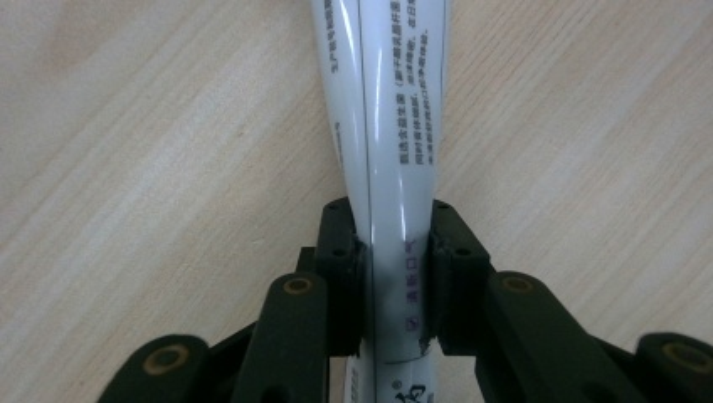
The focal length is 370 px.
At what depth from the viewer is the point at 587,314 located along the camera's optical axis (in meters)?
0.118

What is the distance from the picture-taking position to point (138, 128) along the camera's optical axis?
99 mm

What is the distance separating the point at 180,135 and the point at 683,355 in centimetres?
11.5

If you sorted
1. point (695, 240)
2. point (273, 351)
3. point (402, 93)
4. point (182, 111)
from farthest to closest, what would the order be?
point (695, 240) → point (182, 111) → point (402, 93) → point (273, 351)

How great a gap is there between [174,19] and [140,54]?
0.52 inches

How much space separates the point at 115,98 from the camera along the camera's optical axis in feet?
0.319

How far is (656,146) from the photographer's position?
0.378 feet

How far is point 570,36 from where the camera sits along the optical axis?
10.9 centimetres

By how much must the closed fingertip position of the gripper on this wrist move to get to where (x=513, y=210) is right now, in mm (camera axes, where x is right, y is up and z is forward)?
(39, 4, 0)

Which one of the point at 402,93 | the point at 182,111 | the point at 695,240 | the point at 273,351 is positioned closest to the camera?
the point at 273,351

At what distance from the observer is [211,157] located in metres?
0.101

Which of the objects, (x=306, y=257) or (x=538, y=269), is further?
(x=538, y=269)

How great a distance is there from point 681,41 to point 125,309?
18.6 cm

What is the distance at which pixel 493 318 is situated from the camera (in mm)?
63

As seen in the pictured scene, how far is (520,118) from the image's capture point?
4.33 inches

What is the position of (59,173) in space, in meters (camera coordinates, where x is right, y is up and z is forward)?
(-0.080, 0.007, 0.098)

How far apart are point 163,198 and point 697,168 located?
0.544ft

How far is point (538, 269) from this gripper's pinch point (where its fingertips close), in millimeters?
50

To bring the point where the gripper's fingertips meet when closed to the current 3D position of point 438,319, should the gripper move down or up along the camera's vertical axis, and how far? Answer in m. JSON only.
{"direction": "down", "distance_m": 0.018}

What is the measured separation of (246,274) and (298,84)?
0.185 ft

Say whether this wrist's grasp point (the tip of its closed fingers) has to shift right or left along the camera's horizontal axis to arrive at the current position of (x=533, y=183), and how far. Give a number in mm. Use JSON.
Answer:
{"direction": "right", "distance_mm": 45}

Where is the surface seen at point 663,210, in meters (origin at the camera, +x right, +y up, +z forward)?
(0.101, -0.003, 0.118)

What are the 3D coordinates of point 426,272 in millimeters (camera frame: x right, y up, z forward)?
(16, -16, 80)

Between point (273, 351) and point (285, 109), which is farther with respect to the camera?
point (285, 109)

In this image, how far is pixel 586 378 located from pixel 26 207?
0.131m

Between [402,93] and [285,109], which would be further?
[285,109]

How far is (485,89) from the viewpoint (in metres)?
0.108
